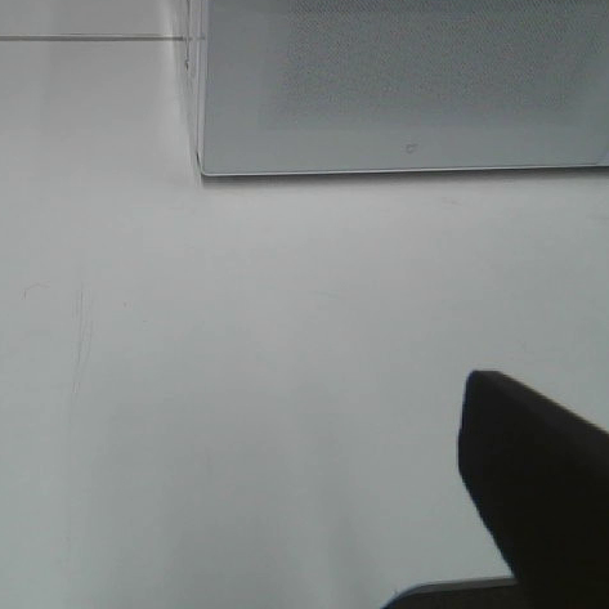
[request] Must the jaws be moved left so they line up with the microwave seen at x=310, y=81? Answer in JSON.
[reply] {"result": false}
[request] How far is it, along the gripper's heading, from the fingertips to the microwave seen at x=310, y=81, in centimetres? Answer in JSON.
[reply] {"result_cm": 37.8}
